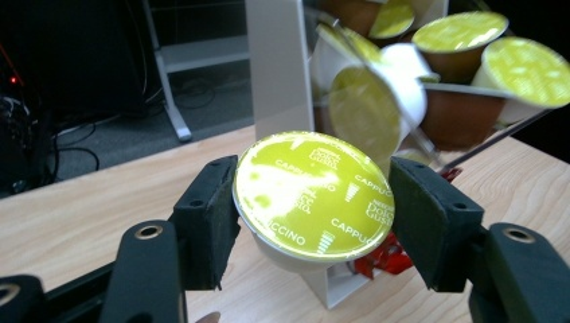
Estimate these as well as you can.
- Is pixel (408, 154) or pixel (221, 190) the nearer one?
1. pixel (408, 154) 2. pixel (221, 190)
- 2
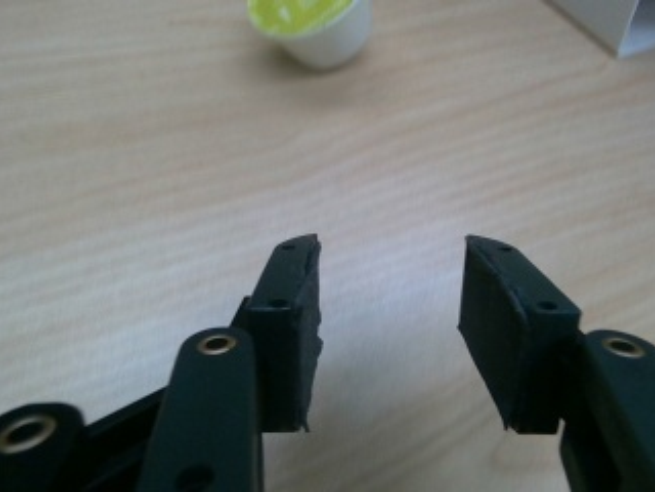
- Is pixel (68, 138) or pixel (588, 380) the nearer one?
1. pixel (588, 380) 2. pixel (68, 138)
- 1
